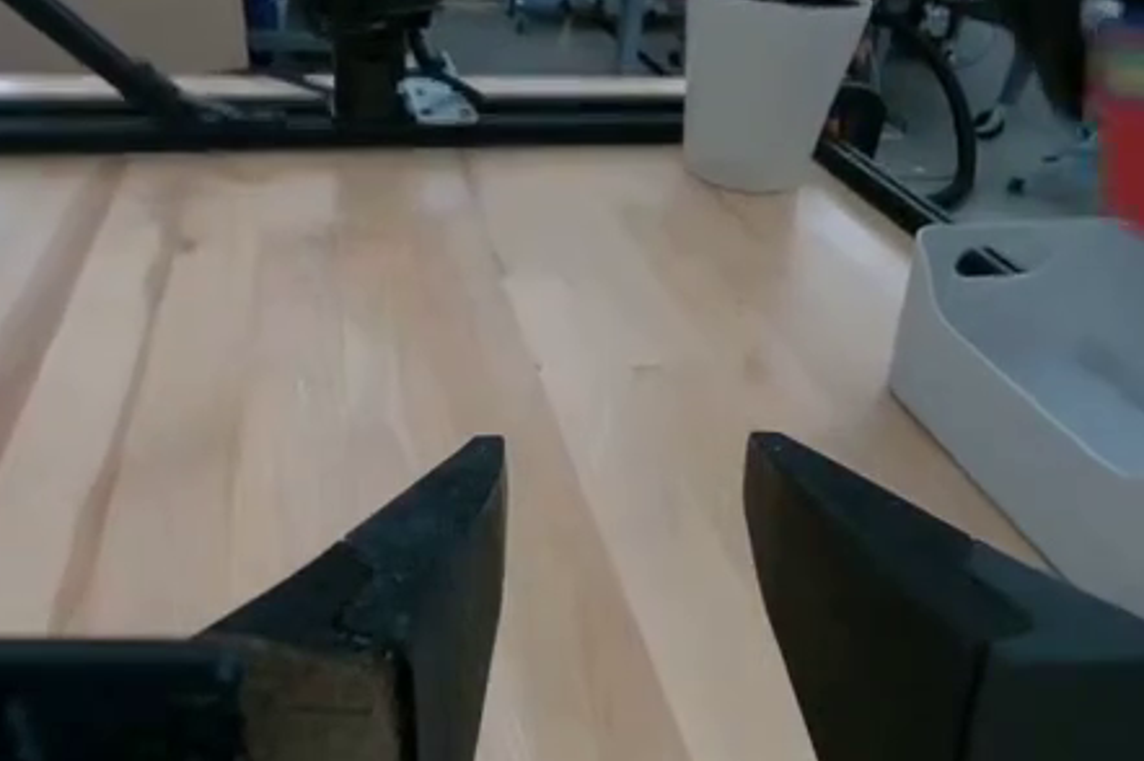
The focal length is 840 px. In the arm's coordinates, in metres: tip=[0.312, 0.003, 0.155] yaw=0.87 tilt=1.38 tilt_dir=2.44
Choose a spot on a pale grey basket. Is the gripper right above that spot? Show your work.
Pale grey basket: at (1140, 399)
Going straight down, the gripper lands: below the image
Error right in the image ≈ 0.303 m
Error up in the image ≈ 0.265 m
Image right, in the arm's axes = (cos(yaw), sin(yaw)) = (cos(0.87), sin(0.87)) = (0.645, 0.764)
Image up, in the arm's axes = (-sin(yaw), cos(yaw)) = (-0.764, 0.645)
Move = error right · image right + error up · image up = 0.303 · (0.645, 0.764) + 0.265 · (-0.764, 0.645) = (-0.007, 0.402) m
New position = tip + move = (0.312, 0.003) + (-0.007, 0.402) = (0.305, 0.405) m
Length of the move = √((-0.007)² + 0.402²) = 0.402 m
Lined up (within 0.02 m)? 0.402 ≥ 0.02, so no
